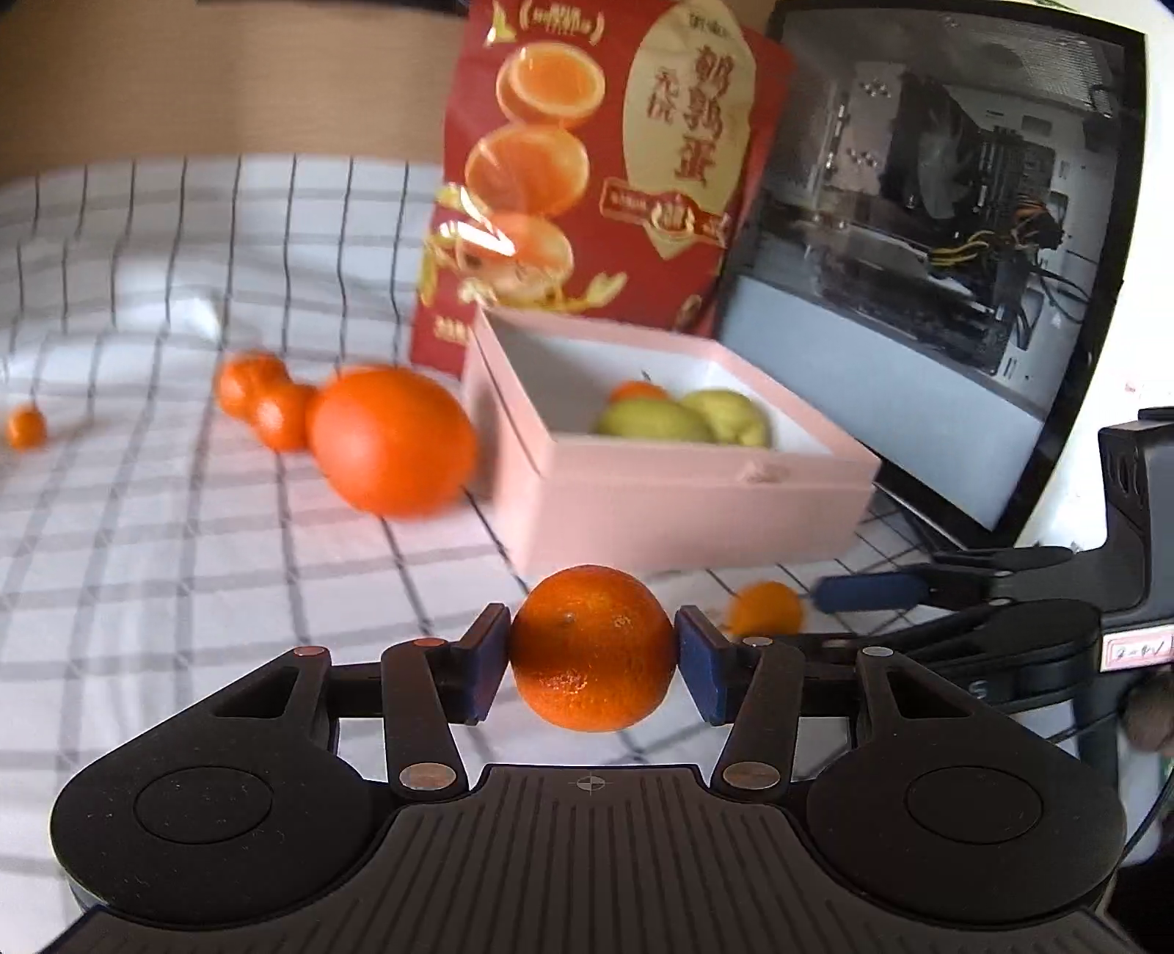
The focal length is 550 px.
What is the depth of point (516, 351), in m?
0.38
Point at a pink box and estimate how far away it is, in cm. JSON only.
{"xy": [661, 513], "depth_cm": 24.0}
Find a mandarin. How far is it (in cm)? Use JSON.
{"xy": [593, 650], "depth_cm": 12.5}
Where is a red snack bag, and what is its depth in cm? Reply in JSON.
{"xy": [602, 183], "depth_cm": 36.0}
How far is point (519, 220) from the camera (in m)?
0.36
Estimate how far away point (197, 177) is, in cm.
29.7
